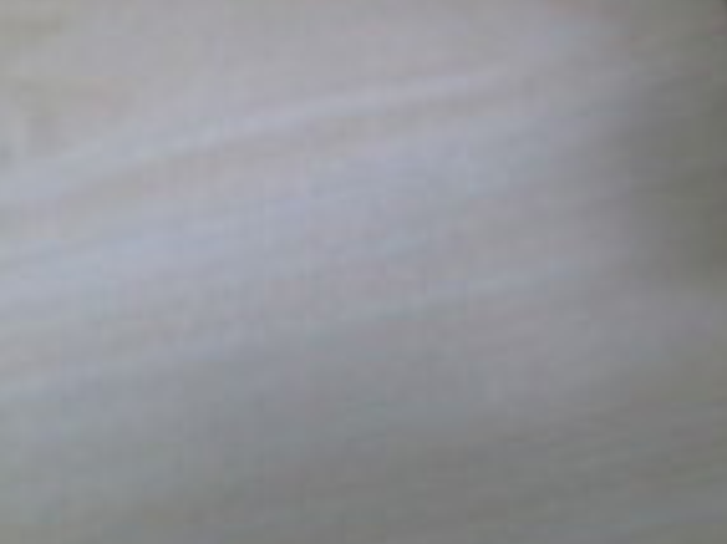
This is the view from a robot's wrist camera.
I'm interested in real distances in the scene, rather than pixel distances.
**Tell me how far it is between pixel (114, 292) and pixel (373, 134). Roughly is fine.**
0.06 meters

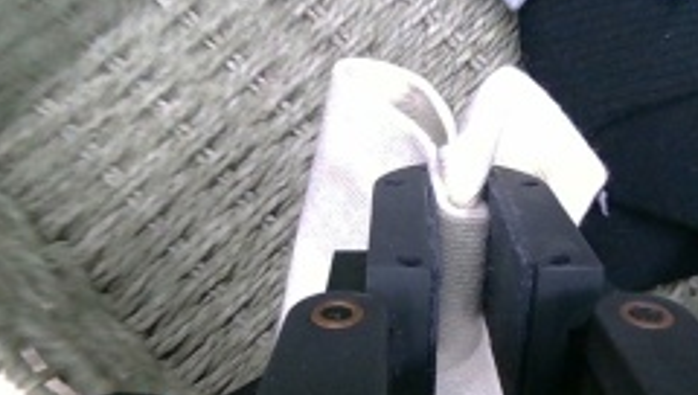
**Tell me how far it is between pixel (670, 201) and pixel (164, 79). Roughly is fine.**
0.16 meters

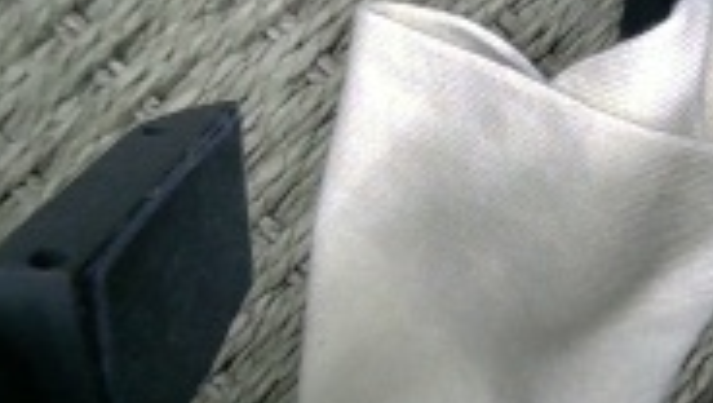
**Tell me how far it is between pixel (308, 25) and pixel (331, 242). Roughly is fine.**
0.04 meters

